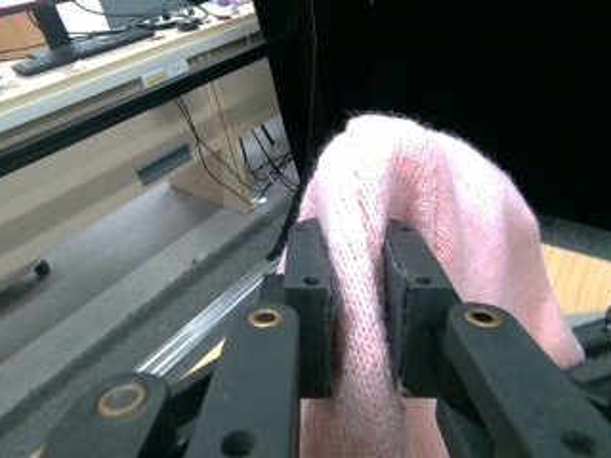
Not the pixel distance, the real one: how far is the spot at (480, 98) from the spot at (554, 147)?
About 0.26 meters

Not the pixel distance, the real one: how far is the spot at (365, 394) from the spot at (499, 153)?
About 1.42 meters

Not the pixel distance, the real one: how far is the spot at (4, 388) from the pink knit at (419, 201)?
About 1.52 meters

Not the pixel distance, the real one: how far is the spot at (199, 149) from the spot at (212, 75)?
About 0.48 meters

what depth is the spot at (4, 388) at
About 1.23 meters

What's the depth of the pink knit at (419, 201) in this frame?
About 0.11 meters

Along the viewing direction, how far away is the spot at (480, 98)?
About 1.27 meters

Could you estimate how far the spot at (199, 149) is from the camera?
About 1.52 meters

